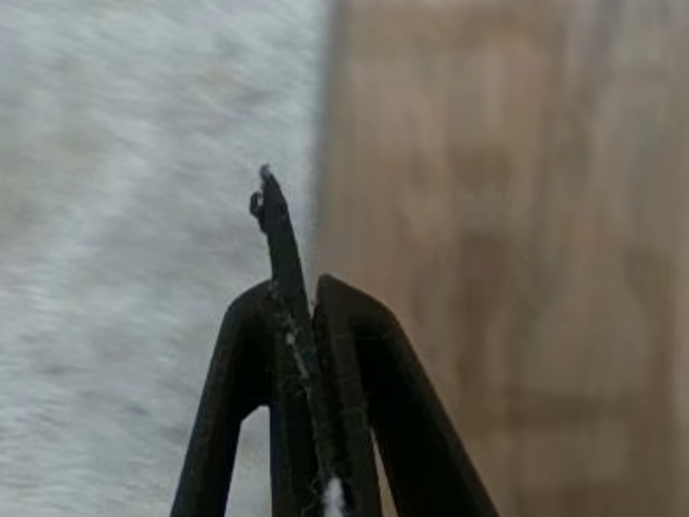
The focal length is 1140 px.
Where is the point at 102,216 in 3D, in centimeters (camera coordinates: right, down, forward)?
(-9.9, -1.6, 45.2)

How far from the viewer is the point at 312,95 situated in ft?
1.509

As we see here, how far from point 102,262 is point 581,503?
0.917ft

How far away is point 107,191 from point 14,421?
0.109 metres

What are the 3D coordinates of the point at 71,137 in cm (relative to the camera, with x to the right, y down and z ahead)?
(-10.9, -4.7, 44.0)

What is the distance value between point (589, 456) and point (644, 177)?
14.2cm

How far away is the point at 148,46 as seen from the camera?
437 millimetres

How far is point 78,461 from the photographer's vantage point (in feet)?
1.572

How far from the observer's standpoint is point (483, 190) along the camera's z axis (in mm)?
506

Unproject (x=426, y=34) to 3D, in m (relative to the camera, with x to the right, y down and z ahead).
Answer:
(0.031, -0.089, 0.476)

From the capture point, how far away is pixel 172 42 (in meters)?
0.439

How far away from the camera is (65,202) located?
447 mm

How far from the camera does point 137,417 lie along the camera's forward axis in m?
0.480

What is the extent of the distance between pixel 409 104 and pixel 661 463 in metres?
0.235

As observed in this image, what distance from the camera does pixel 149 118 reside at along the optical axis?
44.5cm

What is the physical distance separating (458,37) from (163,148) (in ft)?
0.423

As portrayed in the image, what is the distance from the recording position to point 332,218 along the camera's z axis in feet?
1.620
